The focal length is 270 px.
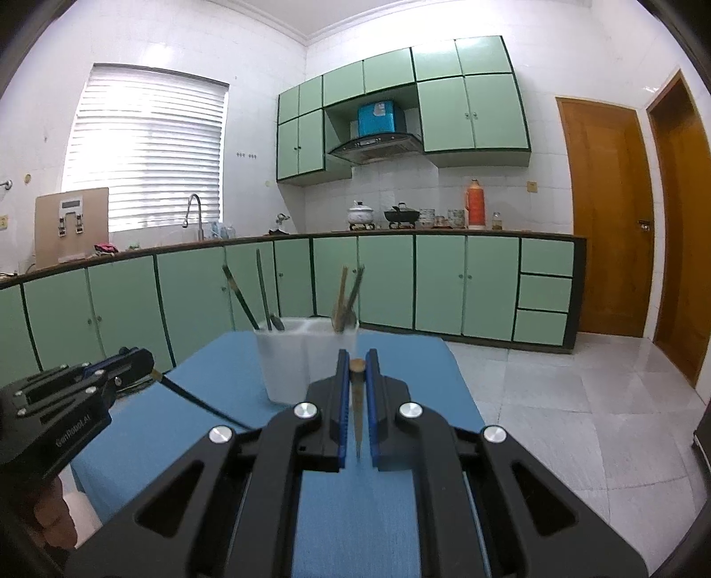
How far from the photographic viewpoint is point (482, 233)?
1.583 meters

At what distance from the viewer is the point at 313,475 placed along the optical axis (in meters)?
0.251

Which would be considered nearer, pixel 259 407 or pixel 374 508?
pixel 374 508

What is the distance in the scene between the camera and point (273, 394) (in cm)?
39.0

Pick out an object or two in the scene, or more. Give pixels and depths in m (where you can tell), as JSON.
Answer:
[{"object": "wooden chopstick", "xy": [357, 400]}, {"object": "cups", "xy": [285, 369], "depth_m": 0.379}, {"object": "black chopstick", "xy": [200, 403]}]

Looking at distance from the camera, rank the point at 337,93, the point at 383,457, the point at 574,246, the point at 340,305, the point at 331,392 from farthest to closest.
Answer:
the point at 337,93 → the point at 574,246 → the point at 340,305 → the point at 331,392 → the point at 383,457

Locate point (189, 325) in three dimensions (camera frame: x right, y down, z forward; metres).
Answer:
(-1.014, 0.206, 1.429)

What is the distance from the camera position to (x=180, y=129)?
1.586 meters

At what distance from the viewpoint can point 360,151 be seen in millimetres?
2117

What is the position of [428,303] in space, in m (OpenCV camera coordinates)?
(0.505, 0.083, 1.886)

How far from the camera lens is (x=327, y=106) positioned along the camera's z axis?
6.805 feet

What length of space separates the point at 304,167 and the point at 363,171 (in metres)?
0.582

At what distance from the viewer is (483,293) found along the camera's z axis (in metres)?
1.657

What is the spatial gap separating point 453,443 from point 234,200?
100.63 inches

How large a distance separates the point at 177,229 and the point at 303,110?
1.626 metres

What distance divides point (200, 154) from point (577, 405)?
3062mm

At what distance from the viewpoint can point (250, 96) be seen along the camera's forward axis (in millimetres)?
2080

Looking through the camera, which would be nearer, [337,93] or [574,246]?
[574,246]
